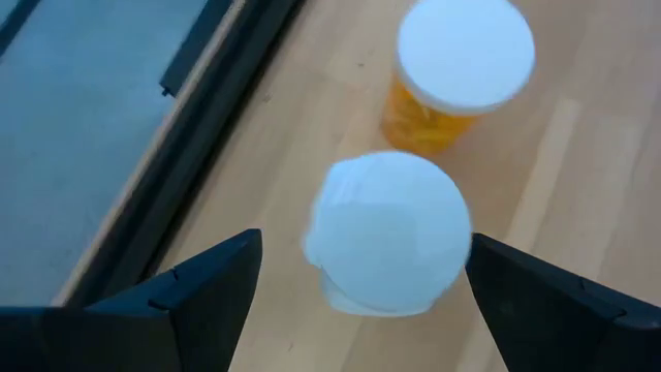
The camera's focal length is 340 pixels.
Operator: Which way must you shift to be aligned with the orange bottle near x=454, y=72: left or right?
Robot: Right.
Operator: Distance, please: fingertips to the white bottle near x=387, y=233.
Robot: About 2.8cm.
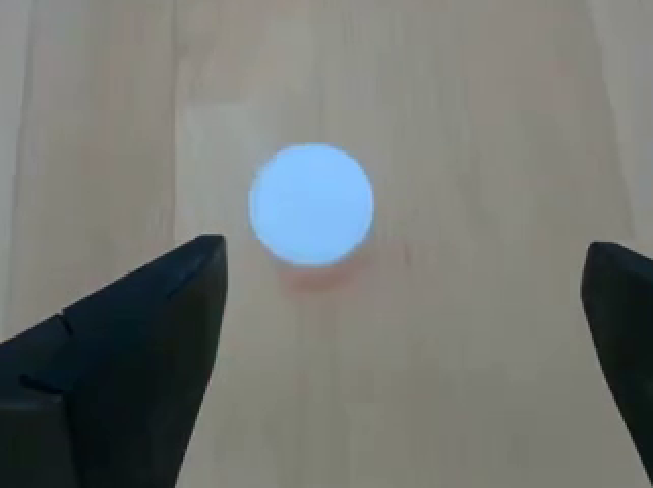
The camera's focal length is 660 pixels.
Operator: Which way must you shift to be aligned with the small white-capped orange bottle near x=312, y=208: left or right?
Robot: Left.
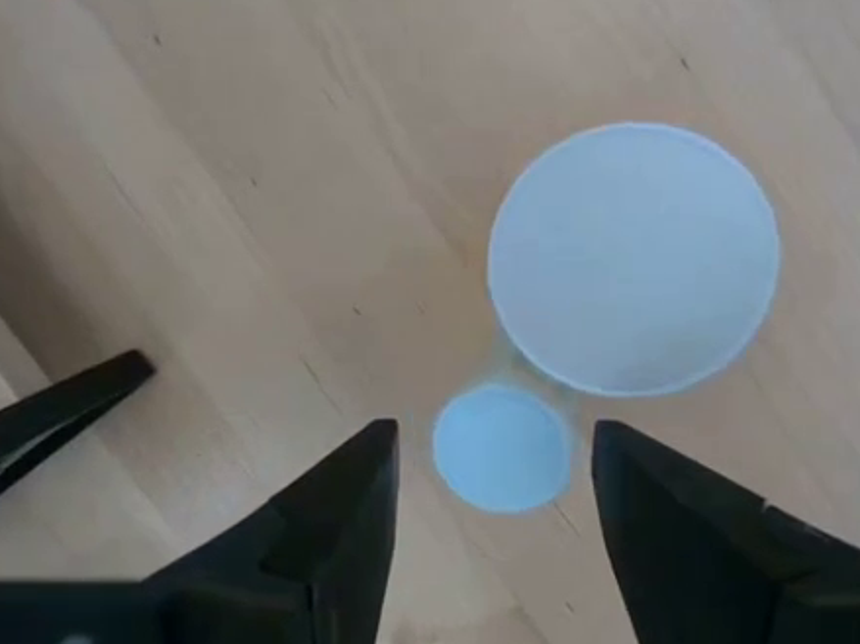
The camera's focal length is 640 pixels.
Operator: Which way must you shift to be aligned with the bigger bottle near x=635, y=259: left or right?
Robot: Right.
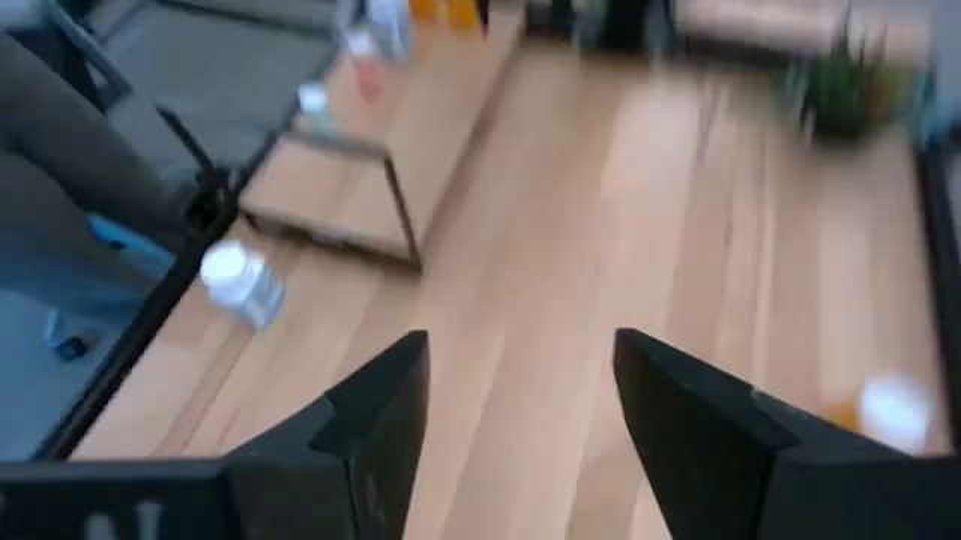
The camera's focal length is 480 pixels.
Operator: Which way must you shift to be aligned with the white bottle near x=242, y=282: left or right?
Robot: Left.
